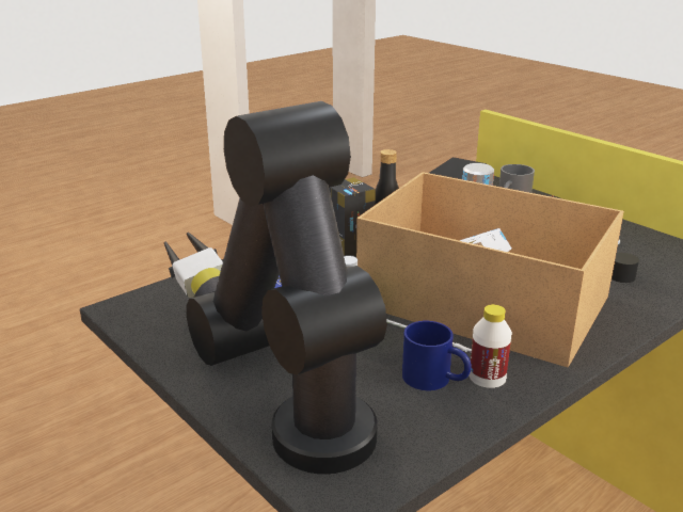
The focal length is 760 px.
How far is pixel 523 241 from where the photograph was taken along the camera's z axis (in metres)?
1.430

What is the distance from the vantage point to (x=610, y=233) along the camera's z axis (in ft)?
4.103

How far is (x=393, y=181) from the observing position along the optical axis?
1.421 meters

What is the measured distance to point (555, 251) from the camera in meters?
1.405

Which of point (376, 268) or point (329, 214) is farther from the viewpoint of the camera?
point (376, 268)

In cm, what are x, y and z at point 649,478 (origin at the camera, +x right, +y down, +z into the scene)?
(74.8, 54.1, 186.1)

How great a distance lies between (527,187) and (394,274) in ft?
1.720

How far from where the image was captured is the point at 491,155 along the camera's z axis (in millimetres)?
1939

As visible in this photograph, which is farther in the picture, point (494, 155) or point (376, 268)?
point (494, 155)

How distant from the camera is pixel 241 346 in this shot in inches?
45.21

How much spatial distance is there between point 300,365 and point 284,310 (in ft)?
0.222

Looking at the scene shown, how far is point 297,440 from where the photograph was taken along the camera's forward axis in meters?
0.981

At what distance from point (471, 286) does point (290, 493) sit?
463 millimetres

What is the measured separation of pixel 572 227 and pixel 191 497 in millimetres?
1161

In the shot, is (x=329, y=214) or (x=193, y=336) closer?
(x=329, y=214)

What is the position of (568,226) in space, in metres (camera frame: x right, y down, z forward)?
(0.408, -0.053, 1.373)

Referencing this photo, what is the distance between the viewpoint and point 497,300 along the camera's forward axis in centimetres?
120.9
